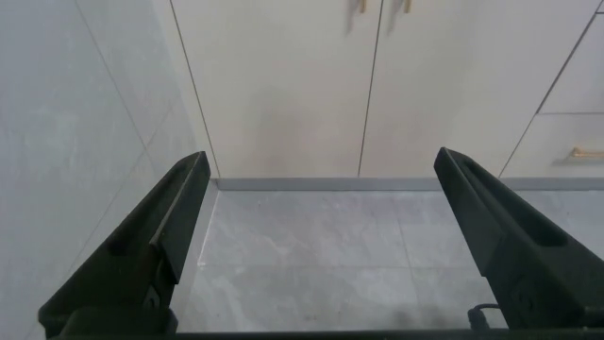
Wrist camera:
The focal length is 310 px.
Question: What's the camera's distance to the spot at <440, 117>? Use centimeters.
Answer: 75.8 cm

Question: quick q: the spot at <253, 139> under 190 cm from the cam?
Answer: yes

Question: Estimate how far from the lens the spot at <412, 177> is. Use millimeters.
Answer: 900 mm

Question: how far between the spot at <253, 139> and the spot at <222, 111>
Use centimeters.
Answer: 10.7 cm

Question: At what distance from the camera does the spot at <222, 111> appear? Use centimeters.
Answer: 75.9 cm

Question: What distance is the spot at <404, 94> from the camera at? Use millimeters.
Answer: 717 mm

